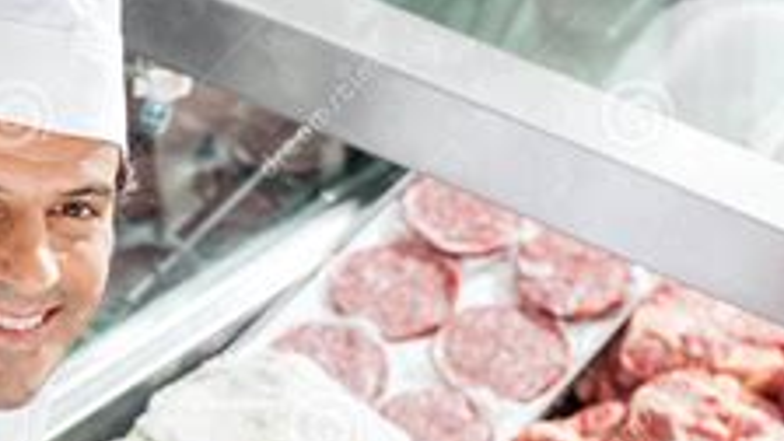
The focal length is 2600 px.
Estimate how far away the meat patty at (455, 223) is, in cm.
377.3
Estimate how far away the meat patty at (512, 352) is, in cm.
365.2
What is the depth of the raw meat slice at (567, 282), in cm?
370.1
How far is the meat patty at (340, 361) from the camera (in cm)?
366.2
